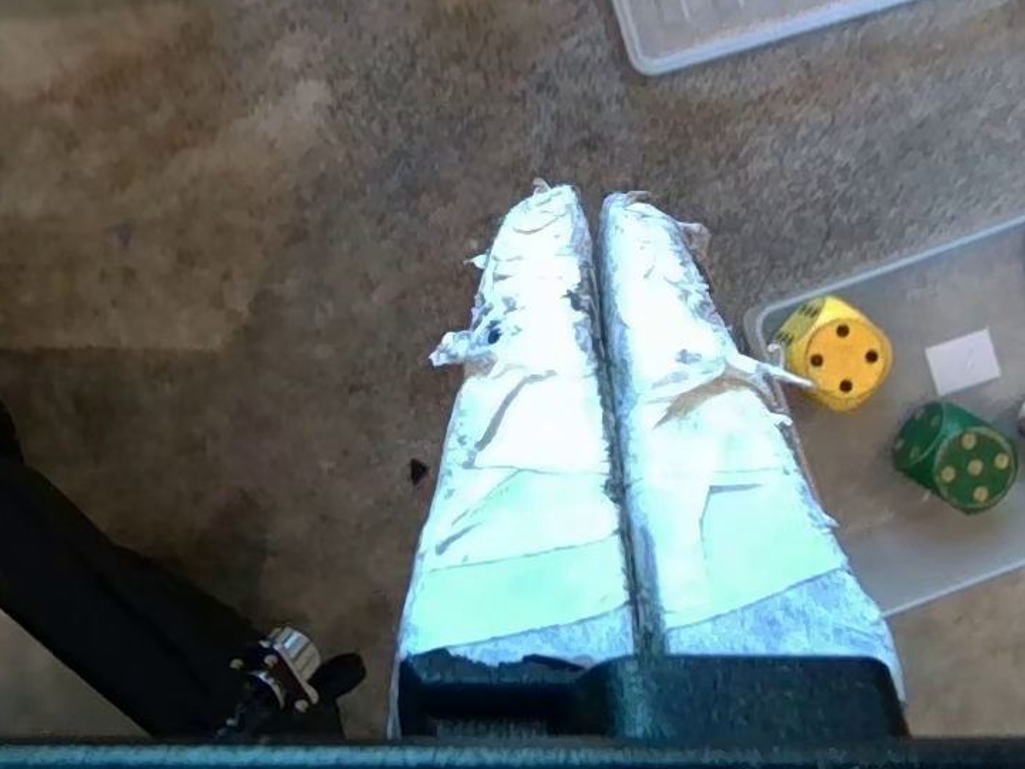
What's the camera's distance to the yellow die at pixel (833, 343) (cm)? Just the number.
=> 50.4
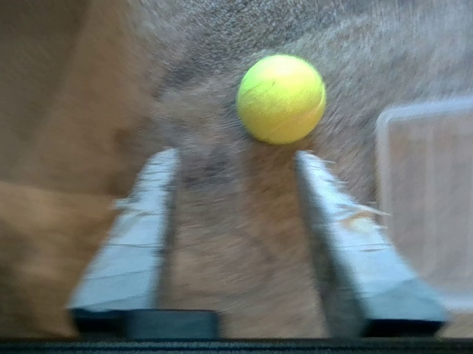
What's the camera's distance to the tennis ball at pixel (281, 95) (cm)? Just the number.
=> 22.4
